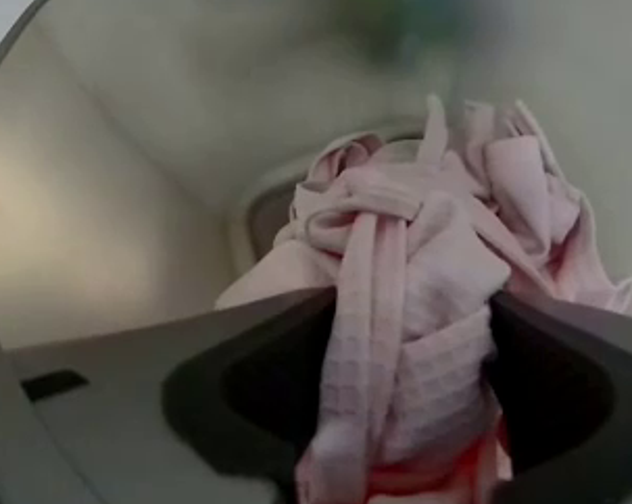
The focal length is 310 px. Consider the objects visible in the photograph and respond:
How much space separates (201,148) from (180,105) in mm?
42

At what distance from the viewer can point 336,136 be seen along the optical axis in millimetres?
283

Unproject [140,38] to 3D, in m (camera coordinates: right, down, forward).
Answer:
(-0.115, -0.115, 0.161)

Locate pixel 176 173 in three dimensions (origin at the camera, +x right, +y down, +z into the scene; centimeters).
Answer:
(-10.9, -5.4, 24.5)

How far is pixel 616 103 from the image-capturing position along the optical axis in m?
0.097

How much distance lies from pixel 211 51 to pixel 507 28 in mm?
200

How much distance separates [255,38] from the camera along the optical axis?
0.183 m

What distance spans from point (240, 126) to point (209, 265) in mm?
110

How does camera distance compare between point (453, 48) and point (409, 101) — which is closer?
point (453, 48)

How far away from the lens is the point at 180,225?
23.8cm

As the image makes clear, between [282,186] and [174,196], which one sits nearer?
[174,196]

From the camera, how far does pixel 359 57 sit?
21.4 cm

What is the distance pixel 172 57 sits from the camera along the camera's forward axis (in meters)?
0.178

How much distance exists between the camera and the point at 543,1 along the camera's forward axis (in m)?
0.101

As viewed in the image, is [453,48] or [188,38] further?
[453,48]

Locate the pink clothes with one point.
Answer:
[451, 200]

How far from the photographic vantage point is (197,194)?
0.889 feet

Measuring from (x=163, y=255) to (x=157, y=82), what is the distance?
10.9cm
